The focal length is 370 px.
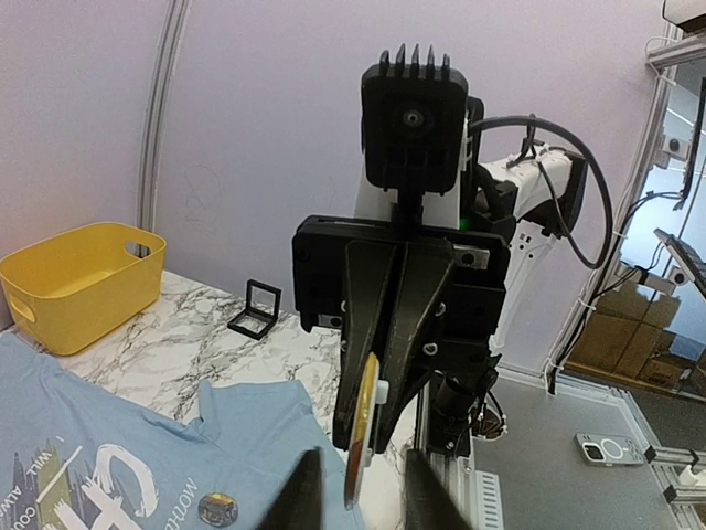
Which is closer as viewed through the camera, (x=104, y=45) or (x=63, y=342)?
(x=63, y=342)

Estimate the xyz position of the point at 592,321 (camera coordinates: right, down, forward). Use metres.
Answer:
(1.675, 0.354, 2.303)

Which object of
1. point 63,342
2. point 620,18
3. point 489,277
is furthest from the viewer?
point 620,18

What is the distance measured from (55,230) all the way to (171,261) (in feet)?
1.08

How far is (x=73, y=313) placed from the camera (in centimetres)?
43.4

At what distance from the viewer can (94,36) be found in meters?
0.47

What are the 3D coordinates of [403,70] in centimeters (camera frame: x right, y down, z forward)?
(1.4, -6.6, 10.8)

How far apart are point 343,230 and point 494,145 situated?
0.56 metres

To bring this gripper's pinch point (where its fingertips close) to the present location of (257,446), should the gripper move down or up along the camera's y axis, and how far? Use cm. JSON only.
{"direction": "down", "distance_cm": 17.1}

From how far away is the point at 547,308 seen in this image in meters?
0.70

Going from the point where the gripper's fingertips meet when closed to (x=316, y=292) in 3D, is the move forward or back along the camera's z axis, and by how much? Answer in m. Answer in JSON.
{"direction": "forward", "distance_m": 0.089}

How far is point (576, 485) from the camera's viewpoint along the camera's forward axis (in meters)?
0.46

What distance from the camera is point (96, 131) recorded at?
1.912 feet

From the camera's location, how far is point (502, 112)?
0.60 metres

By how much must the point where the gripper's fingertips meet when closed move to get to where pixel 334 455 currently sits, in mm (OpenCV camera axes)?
(-34, 188, 357)

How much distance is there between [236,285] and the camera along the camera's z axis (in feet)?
2.75

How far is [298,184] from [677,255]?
0.74m

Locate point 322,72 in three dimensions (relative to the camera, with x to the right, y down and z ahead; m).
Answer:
(-0.072, -0.386, 0.647)

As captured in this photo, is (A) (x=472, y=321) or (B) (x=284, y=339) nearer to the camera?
(A) (x=472, y=321)

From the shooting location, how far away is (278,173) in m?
0.73

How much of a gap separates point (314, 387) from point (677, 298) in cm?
292.5

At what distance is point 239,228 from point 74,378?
473mm

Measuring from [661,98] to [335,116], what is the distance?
0.65 meters

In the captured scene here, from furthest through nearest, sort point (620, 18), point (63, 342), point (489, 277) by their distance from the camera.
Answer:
point (620, 18) > point (63, 342) > point (489, 277)

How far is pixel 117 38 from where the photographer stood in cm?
52.9

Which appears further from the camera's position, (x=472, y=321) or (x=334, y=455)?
(x=334, y=455)

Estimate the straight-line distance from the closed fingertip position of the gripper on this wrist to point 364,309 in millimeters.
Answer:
55
